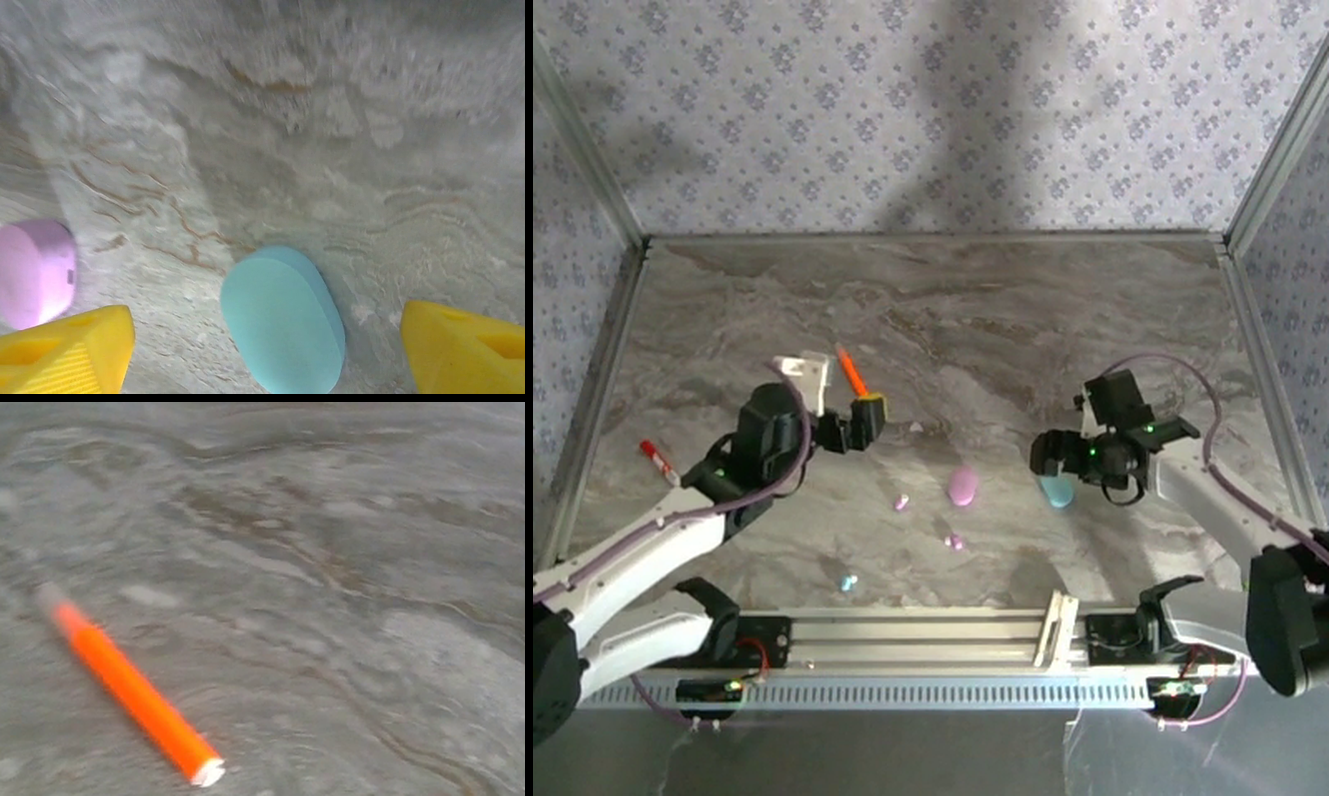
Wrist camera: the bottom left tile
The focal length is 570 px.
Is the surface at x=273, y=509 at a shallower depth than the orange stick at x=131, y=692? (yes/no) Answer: no
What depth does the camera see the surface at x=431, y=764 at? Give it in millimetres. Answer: Its depth is about 283 millimetres.
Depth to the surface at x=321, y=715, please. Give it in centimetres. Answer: Somewhere near 29 centimetres.
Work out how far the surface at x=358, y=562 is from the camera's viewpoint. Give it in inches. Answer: That's 15 inches.
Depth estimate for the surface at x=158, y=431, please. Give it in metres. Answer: Close to 0.42 metres.
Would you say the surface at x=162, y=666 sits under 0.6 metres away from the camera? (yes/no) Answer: yes
